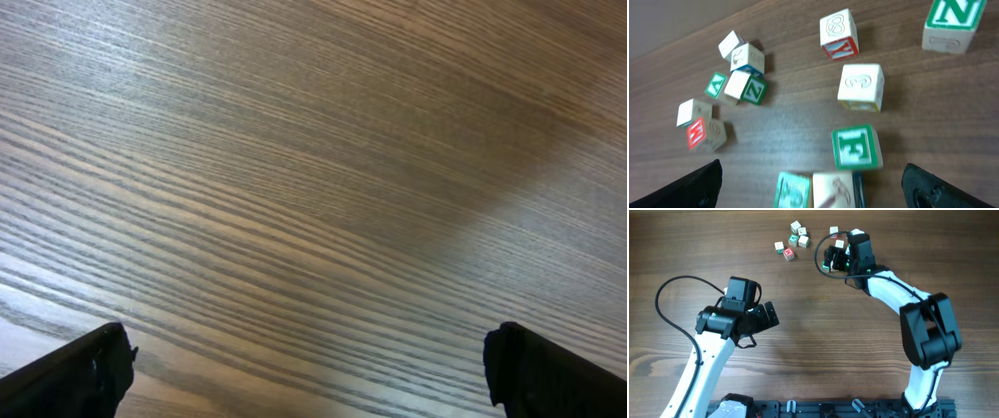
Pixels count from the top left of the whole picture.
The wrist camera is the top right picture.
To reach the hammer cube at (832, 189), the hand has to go right.
